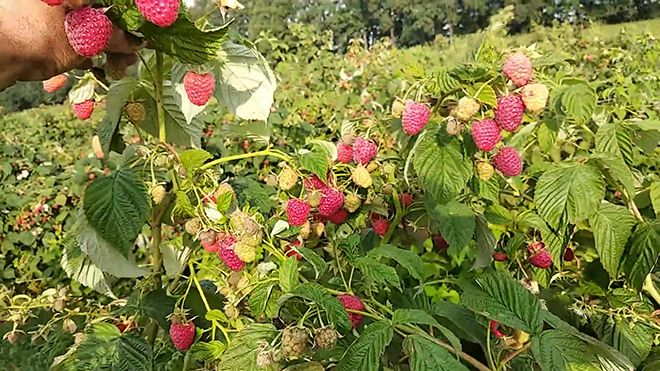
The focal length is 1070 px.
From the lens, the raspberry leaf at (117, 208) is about 67 cm away.
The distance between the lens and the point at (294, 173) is 74 cm.
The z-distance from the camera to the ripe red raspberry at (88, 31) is 59 cm.
